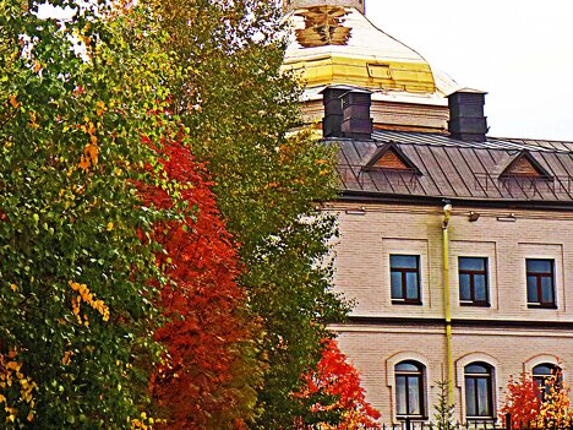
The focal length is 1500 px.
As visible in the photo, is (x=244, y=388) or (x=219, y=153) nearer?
(x=244, y=388)

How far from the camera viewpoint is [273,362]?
20.9 metres

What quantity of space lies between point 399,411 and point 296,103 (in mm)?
19974

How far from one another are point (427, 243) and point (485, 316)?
8.72 feet

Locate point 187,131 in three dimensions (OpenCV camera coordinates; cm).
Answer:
(-119, -100, 1802)

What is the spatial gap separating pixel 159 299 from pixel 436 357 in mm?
29023

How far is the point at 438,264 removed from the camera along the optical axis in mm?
42871

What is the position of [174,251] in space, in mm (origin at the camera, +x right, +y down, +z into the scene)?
(-1108, 363, 14815)

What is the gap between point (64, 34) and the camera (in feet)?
34.0

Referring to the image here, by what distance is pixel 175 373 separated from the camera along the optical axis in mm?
14694

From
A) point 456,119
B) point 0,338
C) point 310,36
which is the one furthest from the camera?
point 310,36

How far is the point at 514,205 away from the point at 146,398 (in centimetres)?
3229

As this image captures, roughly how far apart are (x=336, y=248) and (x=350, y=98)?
7613 mm

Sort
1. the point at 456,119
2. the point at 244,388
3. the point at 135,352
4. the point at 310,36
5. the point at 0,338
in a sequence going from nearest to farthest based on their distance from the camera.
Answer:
the point at 0,338, the point at 135,352, the point at 244,388, the point at 456,119, the point at 310,36

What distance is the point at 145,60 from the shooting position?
12264 millimetres

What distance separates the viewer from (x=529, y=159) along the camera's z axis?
4459cm

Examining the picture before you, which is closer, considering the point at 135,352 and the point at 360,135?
the point at 135,352

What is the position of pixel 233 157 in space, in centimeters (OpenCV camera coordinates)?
(-71, -76, 1989)

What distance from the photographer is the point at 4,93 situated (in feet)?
31.5

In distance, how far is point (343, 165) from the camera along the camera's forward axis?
42.8m

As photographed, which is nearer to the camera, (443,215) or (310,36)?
(443,215)

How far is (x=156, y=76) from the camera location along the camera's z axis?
42.5 ft

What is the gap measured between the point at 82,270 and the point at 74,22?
1833 millimetres
